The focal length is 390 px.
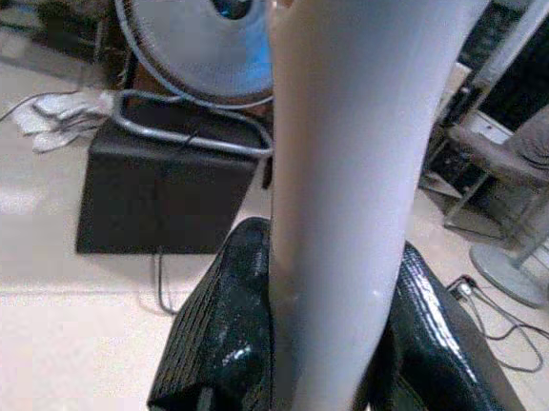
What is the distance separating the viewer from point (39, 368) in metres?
0.69

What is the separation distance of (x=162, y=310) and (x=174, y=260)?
0.15m

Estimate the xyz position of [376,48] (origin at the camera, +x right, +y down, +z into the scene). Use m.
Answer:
(0.019, -0.029, 0.069)

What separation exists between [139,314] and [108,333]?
2.90 inches

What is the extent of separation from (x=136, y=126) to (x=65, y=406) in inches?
21.44

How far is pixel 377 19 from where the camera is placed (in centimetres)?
6.6

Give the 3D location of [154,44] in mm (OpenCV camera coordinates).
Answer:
(-242, -327, 773)

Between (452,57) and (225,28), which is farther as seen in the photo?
(225,28)

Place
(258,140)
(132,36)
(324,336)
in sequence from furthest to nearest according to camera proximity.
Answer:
(258,140)
(132,36)
(324,336)

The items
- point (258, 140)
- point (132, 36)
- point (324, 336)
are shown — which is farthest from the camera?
point (258, 140)

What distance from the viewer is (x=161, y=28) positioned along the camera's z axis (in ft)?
2.52

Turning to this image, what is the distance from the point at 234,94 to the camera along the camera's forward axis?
0.87 metres

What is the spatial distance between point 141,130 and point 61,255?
339 mm

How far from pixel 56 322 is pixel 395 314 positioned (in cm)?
85.7

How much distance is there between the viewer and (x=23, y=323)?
0.74 metres

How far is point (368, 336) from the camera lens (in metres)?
0.06

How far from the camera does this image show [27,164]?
103.5 cm

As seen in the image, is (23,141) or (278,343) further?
(23,141)

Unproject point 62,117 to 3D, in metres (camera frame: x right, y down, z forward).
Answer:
(-0.629, -0.262, 1.139)

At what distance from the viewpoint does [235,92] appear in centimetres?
86.8

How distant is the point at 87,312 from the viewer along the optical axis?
2.627 ft

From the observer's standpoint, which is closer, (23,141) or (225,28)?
(225,28)
